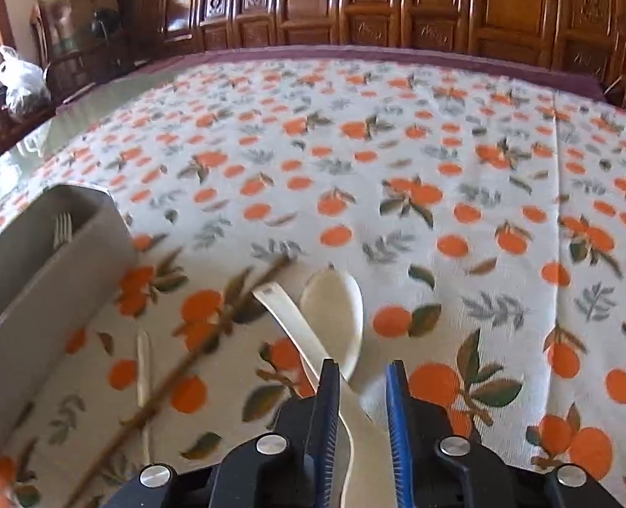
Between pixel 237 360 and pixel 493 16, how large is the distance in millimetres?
1188

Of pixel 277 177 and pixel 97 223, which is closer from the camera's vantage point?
pixel 97 223

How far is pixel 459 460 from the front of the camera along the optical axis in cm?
6.8

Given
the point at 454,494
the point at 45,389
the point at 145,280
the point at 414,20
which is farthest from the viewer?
the point at 414,20

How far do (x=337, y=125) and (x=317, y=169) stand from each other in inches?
3.63

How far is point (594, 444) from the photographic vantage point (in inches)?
4.79

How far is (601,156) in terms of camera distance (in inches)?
11.77

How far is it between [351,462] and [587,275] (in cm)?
18.5

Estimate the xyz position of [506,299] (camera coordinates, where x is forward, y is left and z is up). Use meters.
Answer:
(0.193, -0.108, -0.025)

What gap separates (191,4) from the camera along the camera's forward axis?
4.594 ft

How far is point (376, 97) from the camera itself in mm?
433

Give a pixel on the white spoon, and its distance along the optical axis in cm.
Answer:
(364,480), 12.7 cm

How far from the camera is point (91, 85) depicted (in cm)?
141.2

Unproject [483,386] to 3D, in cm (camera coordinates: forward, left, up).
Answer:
(15.8, -7.9, -6.3)

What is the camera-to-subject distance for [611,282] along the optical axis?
18.6 centimetres

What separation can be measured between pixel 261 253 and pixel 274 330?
6.4 cm

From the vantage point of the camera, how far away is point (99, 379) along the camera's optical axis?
7.55 inches

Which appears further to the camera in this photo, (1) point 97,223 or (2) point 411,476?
(1) point 97,223
